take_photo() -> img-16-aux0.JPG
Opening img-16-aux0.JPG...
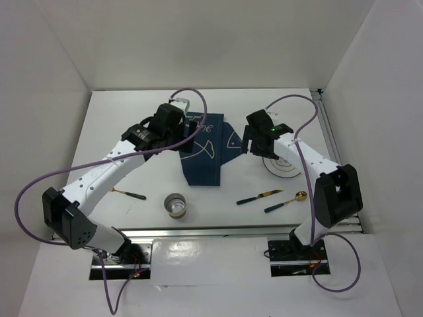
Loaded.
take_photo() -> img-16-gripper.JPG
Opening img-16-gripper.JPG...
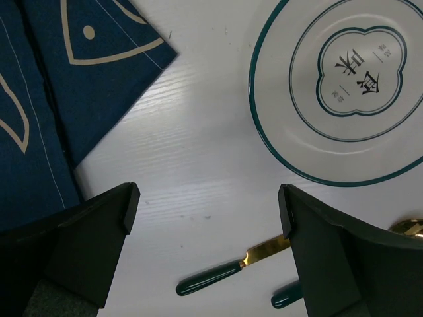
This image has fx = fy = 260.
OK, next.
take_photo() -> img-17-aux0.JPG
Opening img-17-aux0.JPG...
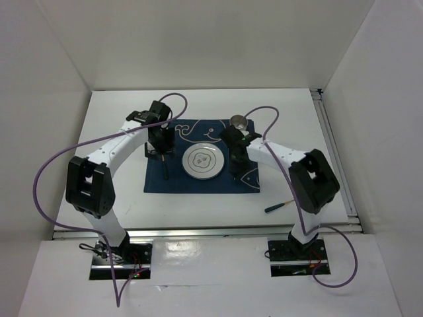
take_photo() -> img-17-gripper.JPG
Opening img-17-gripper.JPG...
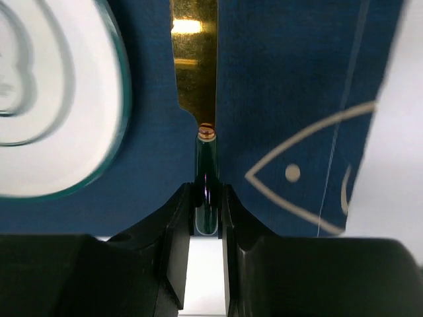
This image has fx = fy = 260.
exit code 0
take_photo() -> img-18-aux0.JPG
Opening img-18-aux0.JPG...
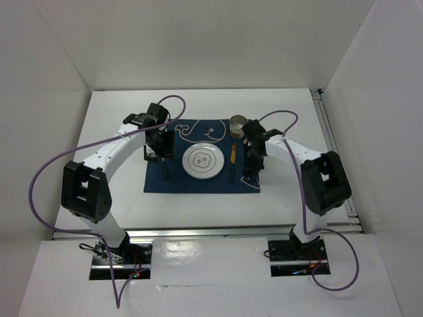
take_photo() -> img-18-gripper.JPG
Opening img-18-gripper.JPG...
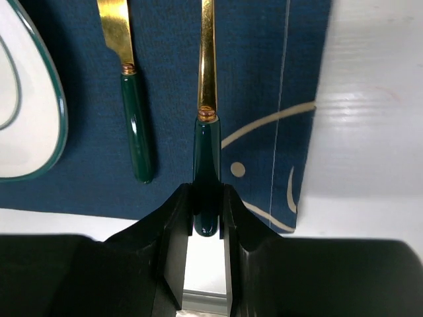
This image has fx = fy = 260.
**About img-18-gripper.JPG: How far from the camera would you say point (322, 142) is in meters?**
0.154 m.

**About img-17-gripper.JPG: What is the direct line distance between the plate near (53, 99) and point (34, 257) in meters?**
0.152 m.

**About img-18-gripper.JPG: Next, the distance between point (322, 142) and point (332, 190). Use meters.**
0.042 m.

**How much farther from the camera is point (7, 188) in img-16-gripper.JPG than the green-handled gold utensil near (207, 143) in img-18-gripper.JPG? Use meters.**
0.143 m.

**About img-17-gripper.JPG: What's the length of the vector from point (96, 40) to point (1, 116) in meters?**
0.084 m.

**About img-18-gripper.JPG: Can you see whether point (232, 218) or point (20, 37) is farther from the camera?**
Point (20, 37).

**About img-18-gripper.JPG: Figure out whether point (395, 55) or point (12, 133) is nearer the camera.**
Point (395, 55).

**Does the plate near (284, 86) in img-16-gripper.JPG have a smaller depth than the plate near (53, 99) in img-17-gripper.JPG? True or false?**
False.

